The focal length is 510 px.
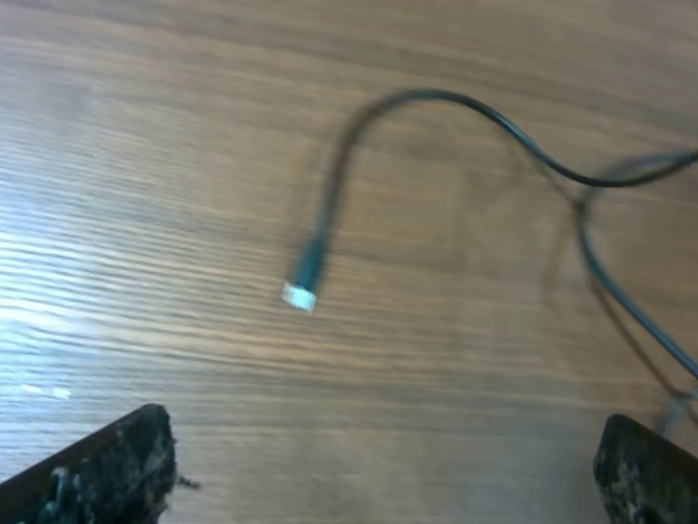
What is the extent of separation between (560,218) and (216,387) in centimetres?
17.2

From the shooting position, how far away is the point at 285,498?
0.18m

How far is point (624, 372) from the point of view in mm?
223

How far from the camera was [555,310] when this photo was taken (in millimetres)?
225

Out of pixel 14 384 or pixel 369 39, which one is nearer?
pixel 14 384

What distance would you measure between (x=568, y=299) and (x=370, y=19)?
6.48 inches

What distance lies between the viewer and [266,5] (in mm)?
235

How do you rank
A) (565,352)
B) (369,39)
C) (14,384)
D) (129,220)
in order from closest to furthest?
(14,384), (129,220), (565,352), (369,39)

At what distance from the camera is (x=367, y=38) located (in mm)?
241

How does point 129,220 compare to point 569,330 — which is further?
point 569,330

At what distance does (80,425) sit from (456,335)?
143mm

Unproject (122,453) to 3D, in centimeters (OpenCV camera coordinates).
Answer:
(-3.5, 3.0, 8.2)

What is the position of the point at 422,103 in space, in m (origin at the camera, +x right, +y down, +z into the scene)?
(0.035, -0.076, 0.238)

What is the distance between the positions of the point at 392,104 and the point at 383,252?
0.07m

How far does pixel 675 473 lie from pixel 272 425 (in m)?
0.15

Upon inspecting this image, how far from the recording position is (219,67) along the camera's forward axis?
223 mm

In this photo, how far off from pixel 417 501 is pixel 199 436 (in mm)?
85

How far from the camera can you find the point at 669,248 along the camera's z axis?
24.6cm

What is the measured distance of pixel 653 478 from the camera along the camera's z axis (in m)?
0.07

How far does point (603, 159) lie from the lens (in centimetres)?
25.2

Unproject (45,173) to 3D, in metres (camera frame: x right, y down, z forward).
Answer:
(-0.113, -0.033, 0.198)

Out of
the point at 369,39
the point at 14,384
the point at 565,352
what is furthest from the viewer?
the point at 369,39

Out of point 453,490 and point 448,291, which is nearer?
point 453,490
